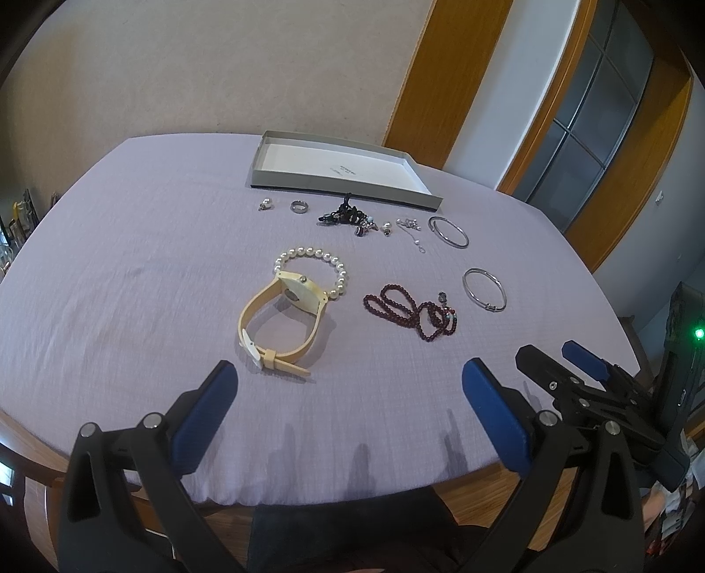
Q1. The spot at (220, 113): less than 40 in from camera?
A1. yep

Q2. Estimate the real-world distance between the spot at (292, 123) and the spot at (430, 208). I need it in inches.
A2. 13.7 in

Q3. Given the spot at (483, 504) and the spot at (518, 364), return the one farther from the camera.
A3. the spot at (483, 504)

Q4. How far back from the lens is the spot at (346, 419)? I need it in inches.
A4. 7.2 in

